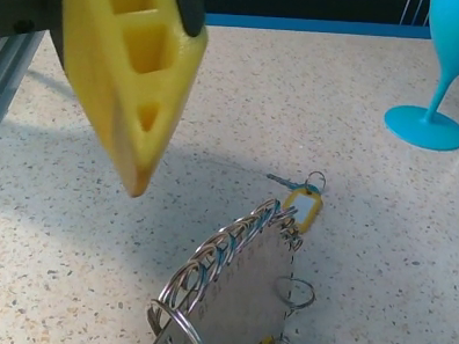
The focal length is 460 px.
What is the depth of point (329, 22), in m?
0.635
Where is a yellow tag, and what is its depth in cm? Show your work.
Position in the image: (307, 202)
Opposite edges: (287, 199), (315, 216)
Size in pixels = √((315 - 287)² + (216 - 199)²) = 33 px
Actual size ≈ 2.3 cm
Depth = focal length × actual size / size in pixels = 460 × 2.3 / 33 = 32.1 cm
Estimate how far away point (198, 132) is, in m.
0.385
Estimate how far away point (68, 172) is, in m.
0.331
